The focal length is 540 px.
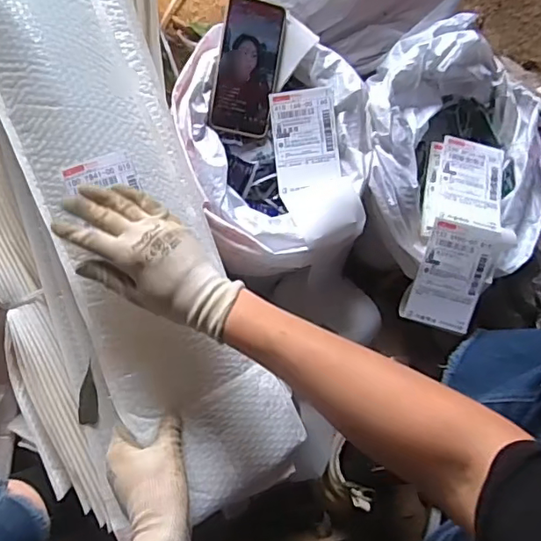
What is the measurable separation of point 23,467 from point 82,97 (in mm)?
449

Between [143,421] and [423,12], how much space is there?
681 mm

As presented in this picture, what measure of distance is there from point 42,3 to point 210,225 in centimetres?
29.2

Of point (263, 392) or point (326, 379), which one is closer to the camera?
point (326, 379)

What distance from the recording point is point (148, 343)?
54.2 centimetres

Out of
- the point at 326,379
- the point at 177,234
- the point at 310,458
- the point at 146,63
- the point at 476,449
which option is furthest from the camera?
the point at 310,458

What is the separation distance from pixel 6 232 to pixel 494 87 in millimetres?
647

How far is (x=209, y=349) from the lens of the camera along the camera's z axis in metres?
0.561

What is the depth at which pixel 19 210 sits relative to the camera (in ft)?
1.867

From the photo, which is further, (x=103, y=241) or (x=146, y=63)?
(x=146, y=63)

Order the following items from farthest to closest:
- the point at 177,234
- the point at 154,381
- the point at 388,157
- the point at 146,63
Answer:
the point at 388,157 > the point at 146,63 > the point at 154,381 > the point at 177,234

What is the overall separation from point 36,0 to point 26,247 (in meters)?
0.259

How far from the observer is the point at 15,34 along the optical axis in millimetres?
504

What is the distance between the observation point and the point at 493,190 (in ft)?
2.287

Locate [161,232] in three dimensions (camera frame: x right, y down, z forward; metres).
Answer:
(-0.100, -0.035, 0.479)

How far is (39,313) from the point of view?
565 millimetres

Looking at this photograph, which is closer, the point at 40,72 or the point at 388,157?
the point at 40,72

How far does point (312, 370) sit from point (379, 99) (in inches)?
15.48

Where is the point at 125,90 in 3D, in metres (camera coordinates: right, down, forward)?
(-0.161, -0.199, 0.571)

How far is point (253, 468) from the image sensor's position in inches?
22.24

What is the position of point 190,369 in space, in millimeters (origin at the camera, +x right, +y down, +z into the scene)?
(-84, 100, 552)

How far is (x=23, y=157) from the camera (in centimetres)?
51.7

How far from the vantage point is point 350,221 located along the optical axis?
623 mm
